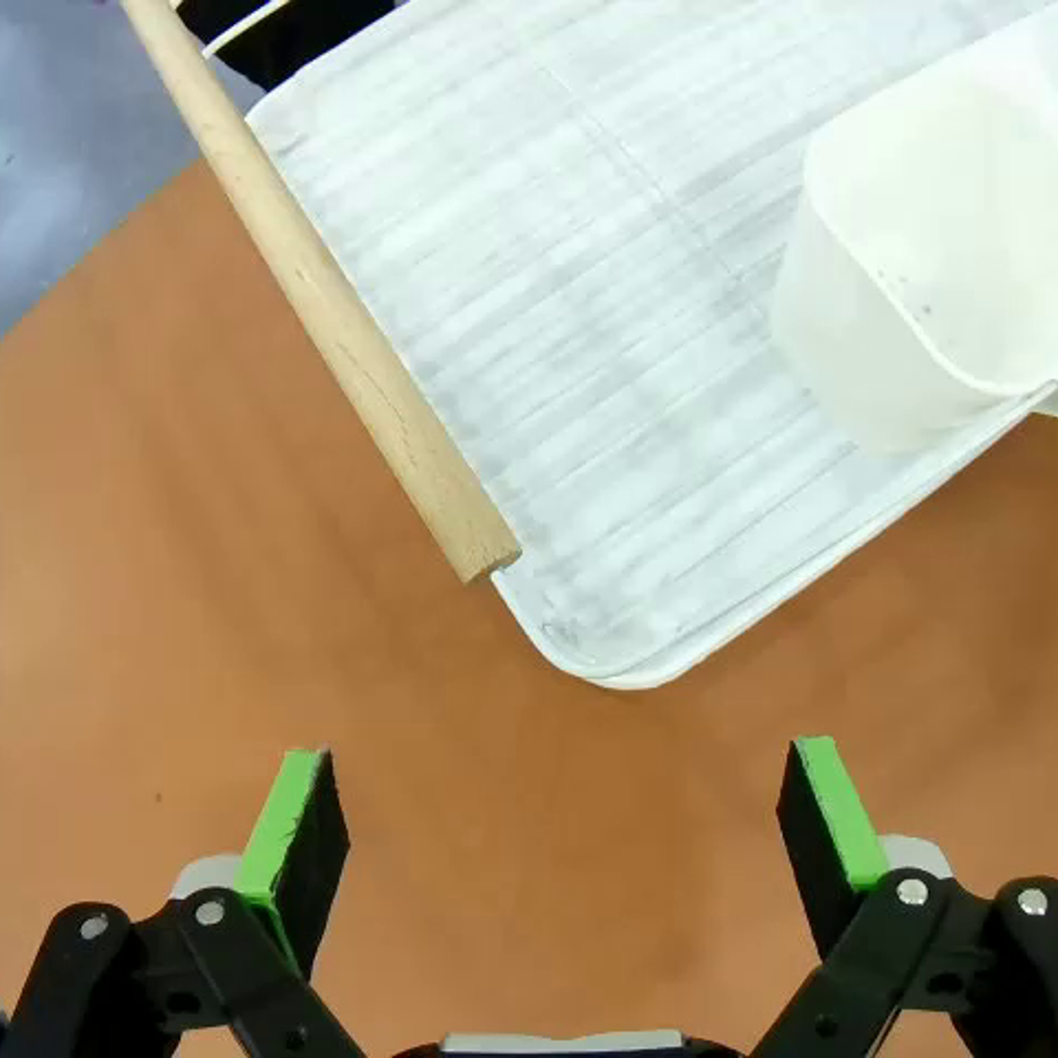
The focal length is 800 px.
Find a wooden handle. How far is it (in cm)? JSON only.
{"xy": [331, 309], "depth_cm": 17.0}
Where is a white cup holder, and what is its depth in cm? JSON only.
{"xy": [959, 241], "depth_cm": 14.0}
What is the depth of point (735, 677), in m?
0.28
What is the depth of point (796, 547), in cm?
28.2
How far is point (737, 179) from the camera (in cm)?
30.1
